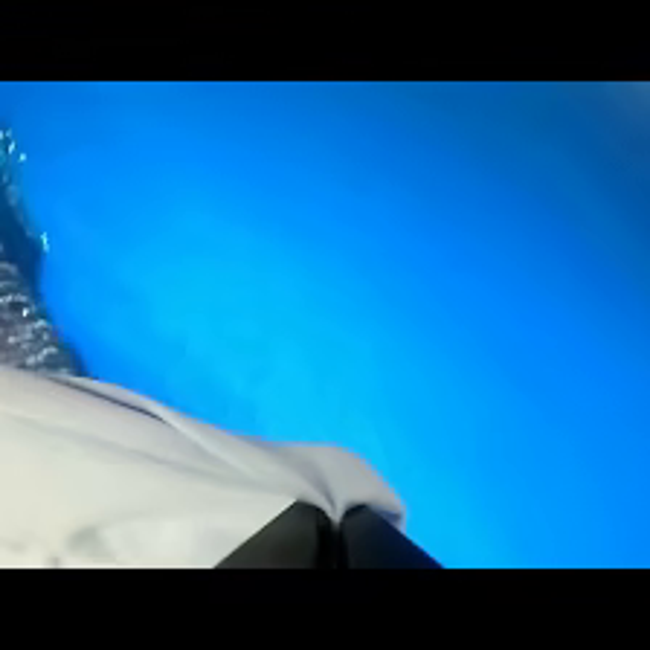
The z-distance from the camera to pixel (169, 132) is 12.9 inches.
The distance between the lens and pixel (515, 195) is 13.7 inches.
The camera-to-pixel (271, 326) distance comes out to 12.5 inches.
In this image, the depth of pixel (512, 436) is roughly 12.8 inches.
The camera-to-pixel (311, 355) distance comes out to 12.5 inches.
